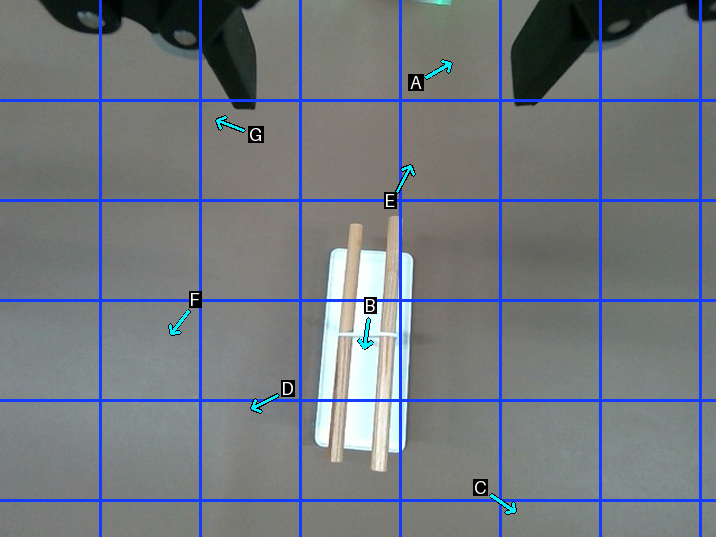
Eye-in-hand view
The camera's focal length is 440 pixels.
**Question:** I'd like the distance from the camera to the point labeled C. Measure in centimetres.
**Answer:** 48.5 centimetres

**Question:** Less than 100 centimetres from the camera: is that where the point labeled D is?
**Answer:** Yes

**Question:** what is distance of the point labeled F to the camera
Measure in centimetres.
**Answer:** 54.0 centimetres

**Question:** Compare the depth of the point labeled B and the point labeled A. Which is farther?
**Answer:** The point labeled A

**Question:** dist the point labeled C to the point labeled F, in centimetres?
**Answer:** 45.5 centimetres

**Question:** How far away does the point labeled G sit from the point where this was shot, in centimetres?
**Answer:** 61.3 centimetres

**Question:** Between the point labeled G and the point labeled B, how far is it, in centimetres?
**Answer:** 38.2 centimetres

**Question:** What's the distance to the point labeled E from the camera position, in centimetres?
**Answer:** 59.1 centimetres

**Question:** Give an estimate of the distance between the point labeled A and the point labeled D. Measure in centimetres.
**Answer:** 54.7 centimetres

